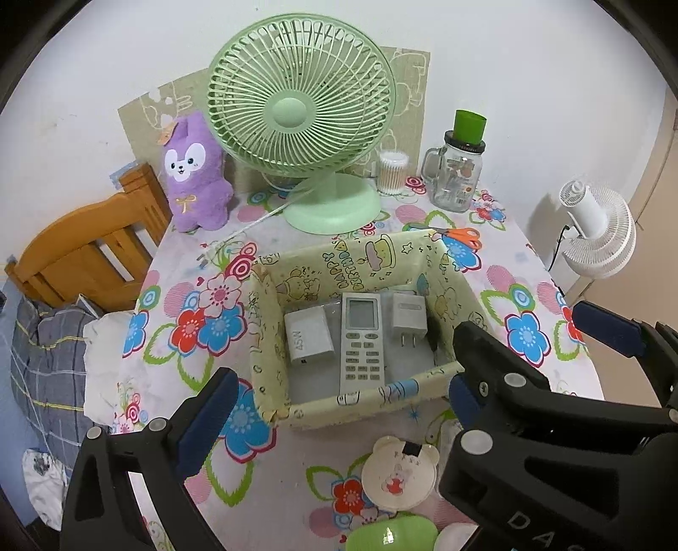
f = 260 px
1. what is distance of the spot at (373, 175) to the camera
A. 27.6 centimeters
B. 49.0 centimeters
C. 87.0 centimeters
B
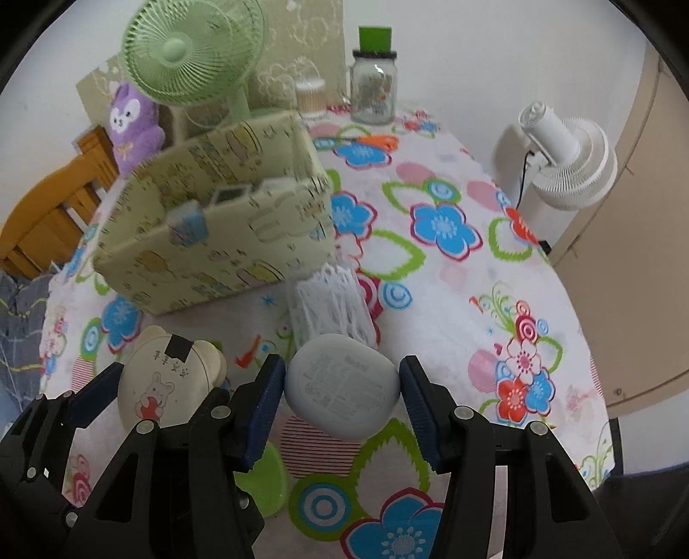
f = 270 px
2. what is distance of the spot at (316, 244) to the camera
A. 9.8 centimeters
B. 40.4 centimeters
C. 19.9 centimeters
C
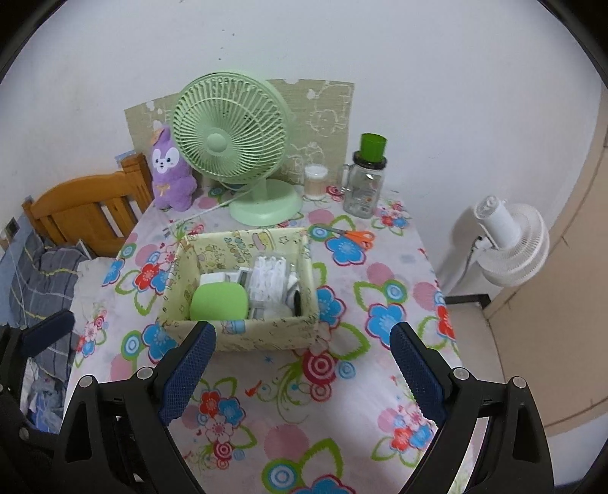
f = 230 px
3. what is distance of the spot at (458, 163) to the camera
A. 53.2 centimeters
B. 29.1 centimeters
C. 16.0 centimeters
A
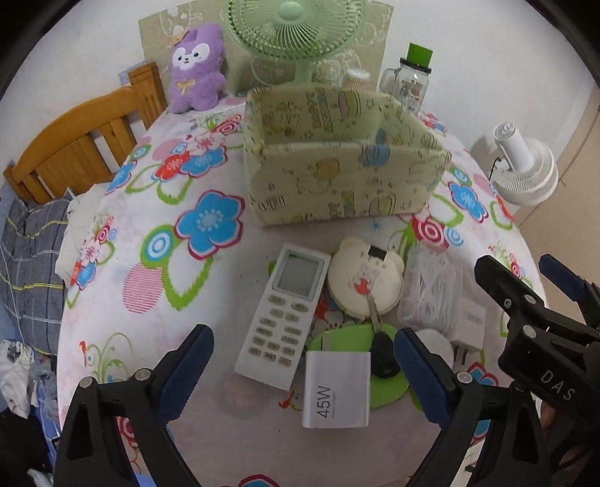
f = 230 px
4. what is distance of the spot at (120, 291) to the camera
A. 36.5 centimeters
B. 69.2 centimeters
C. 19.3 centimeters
C
